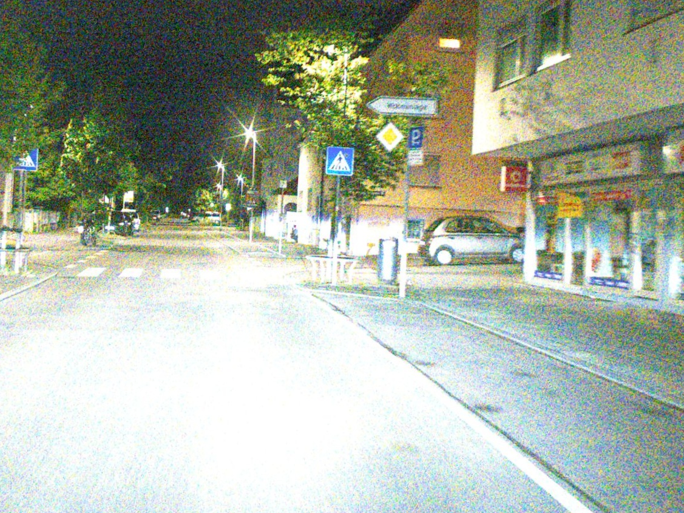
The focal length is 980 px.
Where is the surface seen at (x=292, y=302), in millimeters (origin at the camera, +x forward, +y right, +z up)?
(17666, -900, -788)

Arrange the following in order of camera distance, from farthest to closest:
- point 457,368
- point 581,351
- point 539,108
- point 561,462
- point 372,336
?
point 539,108 → point 372,336 → point 581,351 → point 457,368 → point 561,462

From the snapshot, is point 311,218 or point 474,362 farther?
point 311,218

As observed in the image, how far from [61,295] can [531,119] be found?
10.2 meters

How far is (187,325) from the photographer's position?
1359cm

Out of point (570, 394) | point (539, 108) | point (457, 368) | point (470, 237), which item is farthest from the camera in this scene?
point (470, 237)

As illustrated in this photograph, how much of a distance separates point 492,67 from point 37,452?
1898 centimetres

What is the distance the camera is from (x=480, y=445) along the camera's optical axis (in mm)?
6854

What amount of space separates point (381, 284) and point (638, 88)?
8.43 meters

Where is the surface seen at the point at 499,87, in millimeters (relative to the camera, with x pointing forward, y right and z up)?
(23224, 3677, 3781)

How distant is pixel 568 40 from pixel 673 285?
4.95 meters

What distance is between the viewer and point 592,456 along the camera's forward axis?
6.64 meters

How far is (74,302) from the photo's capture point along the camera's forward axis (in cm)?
1644

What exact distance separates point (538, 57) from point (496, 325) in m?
8.16

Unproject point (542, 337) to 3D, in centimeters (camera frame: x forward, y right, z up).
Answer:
(1326, 263, -102)

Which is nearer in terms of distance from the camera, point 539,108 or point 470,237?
point 539,108

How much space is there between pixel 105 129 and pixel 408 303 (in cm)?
3026

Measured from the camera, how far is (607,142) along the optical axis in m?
20.7

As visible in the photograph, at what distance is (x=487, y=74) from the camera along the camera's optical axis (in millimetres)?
23837

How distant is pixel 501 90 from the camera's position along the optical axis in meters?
22.8

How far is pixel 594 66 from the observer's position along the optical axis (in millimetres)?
17837

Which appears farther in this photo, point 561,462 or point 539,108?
point 539,108

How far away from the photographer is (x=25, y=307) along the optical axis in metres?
15.3
